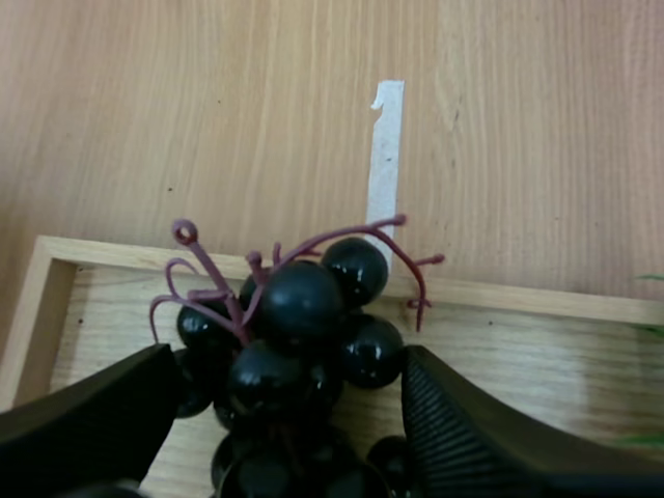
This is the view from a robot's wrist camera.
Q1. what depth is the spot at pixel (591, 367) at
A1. ~14.4 centimetres

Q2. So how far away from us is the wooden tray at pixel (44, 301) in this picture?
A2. ~14.8 centimetres

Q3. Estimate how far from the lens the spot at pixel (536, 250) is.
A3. ~16.1 centimetres

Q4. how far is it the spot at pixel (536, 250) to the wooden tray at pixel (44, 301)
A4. ~19.1 centimetres

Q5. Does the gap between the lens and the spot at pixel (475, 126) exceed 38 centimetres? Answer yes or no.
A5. no

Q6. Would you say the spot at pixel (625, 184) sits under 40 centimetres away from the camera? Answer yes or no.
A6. yes

